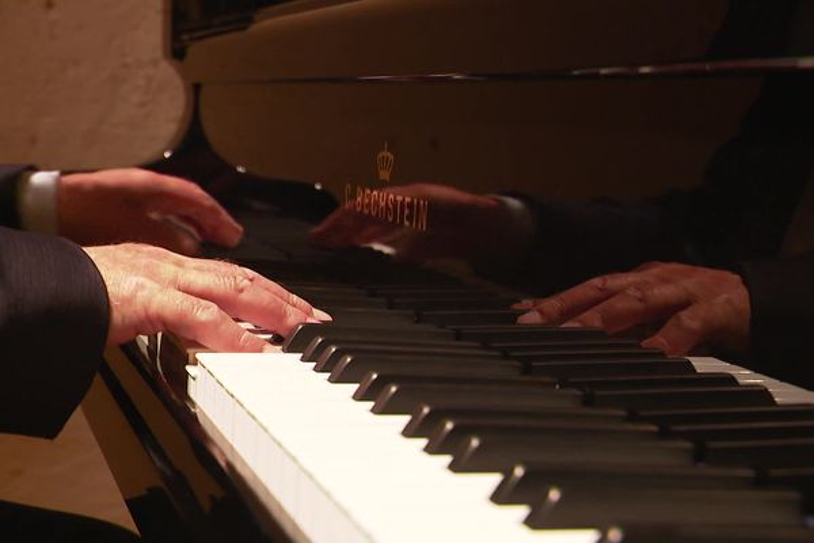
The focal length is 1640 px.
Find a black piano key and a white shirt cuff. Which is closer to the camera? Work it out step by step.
Black piano key: at (664, 507), depth ≈ 57.2 cm
White shirt cuff: at (38, 201), depth ≈ 128.8 cm
Comparison: 57.2 < 128.8
Answer: black piano key
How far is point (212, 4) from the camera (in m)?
1.325
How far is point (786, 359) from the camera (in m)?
0.690
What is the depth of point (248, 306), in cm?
81.7
